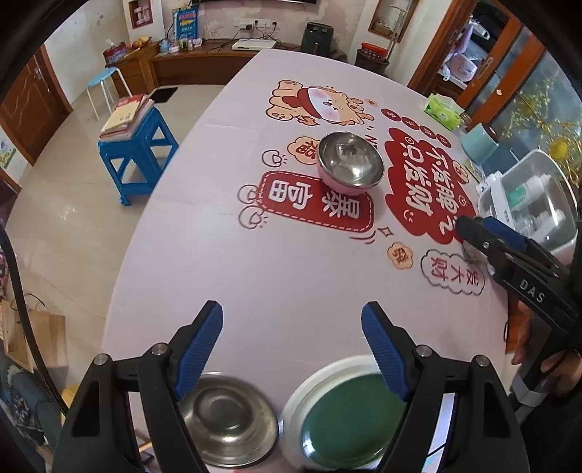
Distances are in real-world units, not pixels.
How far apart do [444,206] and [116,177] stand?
1402mm

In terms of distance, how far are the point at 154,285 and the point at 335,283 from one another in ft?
0.936

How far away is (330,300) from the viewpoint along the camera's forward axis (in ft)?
1.083

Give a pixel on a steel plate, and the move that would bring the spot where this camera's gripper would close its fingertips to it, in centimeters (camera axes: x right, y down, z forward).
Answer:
(229, 418), offset (-7.3, 17.3, 7.4)

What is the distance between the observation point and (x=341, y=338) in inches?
12.28

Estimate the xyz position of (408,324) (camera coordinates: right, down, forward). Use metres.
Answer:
(0.206, 0.134, 0.331)

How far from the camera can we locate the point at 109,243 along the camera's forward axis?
1028 mm

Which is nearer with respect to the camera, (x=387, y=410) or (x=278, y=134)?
(x=387, y=410)

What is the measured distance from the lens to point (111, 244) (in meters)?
1.027

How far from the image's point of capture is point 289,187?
388 millimetres

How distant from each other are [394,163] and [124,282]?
0.591 meters

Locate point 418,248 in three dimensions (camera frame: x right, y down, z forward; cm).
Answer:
(25.0, 0.4, 38.3)

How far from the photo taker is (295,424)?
0.239 metres

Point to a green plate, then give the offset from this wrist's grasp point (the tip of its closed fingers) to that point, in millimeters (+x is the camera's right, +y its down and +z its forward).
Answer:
(349,429), offset (87, 231, 105)

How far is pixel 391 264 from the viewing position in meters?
0.364

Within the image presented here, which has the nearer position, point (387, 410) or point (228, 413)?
point (228, 413)

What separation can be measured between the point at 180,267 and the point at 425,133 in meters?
0.726

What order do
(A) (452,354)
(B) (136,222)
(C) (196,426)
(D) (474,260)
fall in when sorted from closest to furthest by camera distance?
(C) (196,426)
(A) (452,354)
(D) (474,260)
(B) (136,222)

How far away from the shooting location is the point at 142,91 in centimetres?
144.9
